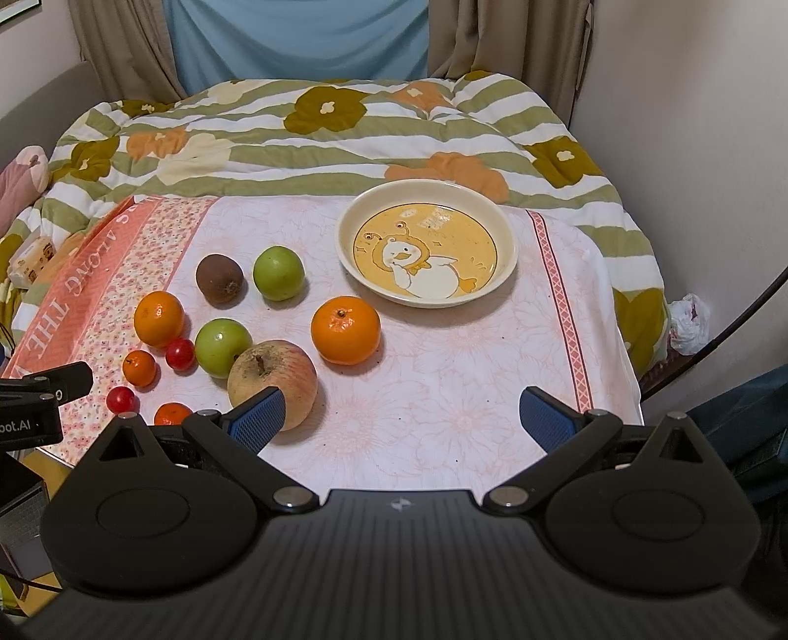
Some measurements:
**Which side of the apple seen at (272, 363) do I nudge, right or left, so it ends up farther from the middle of the image?**
Right

**If the apple were nudged toward the picture's centre line, which way would it travel, left or right?**
Right

